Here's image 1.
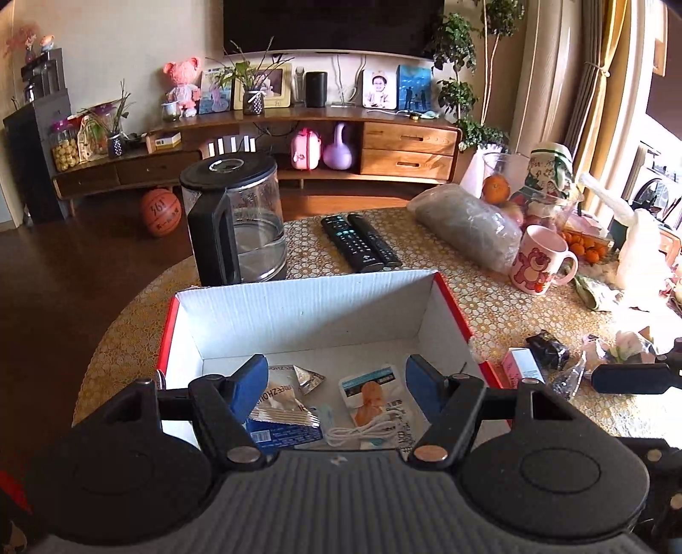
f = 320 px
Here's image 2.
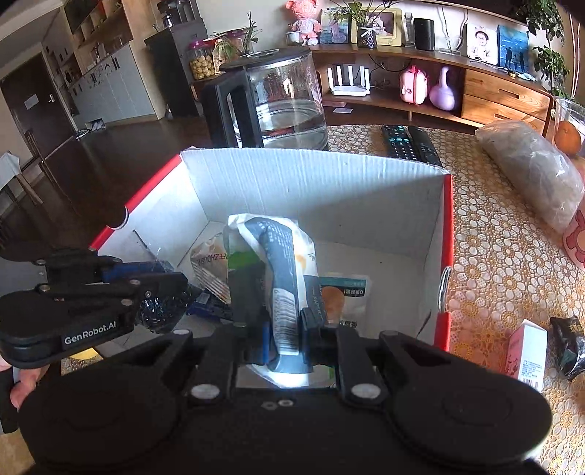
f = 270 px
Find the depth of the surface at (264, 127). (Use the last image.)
33.7 centimetres

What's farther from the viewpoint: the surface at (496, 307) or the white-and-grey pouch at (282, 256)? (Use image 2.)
the surface at (496, 307)

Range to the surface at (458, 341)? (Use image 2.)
19.8 centimetres

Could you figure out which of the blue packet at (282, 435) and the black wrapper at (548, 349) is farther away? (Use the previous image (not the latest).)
the black wrapper

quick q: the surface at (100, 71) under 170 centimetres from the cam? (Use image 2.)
no

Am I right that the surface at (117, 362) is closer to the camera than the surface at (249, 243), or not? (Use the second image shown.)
yes

